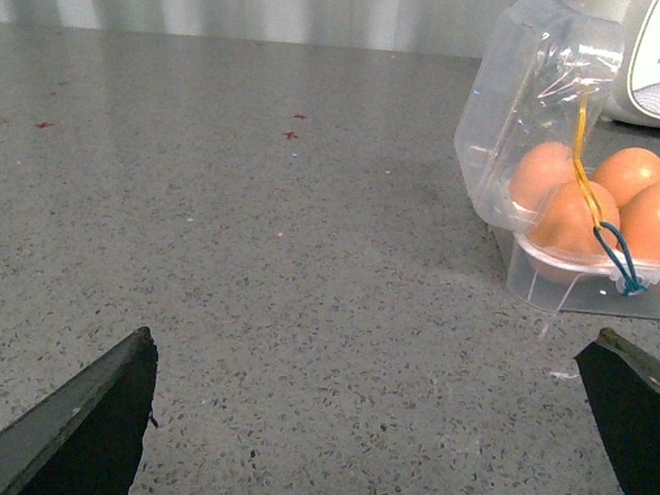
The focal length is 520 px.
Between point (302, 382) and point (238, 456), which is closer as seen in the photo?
point (238, 456)

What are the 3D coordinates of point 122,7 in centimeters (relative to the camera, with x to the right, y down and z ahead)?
(-29.7, -34.4, 73.0)

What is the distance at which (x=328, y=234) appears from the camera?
0.319 m

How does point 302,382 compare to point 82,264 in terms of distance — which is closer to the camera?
point 302,382

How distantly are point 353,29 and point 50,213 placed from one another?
0.540 metres

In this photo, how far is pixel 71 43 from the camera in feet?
2.191

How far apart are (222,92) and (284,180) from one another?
0.689 feet

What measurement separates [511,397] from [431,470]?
5.3cm

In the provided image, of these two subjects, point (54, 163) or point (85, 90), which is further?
point (85, 90)

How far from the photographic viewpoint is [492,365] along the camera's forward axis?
237mm

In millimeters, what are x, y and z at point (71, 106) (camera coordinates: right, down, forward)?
(-240, -131, 474)

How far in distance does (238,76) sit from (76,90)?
172 millimetres

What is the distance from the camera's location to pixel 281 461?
0.623 feet

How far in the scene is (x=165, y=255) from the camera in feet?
0.954

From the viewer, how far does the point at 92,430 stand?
0.076 m

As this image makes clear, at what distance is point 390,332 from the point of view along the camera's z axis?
25.0 cm

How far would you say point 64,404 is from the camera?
0.076 m

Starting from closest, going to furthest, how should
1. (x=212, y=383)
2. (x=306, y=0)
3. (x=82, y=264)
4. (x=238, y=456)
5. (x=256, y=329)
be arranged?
(x=238, y=456)
(x=212, y=383)
(x=256, y=329)
(x=82, y=264)
(x=306, y=0)

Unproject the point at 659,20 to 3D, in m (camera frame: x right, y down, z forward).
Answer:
(0.278, -0.192, 0.438)

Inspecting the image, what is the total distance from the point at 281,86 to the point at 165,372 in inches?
16.26

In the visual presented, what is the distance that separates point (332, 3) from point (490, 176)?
0.546 metres

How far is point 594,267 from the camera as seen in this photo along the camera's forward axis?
0.247m

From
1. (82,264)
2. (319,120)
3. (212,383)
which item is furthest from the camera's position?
(319,120)
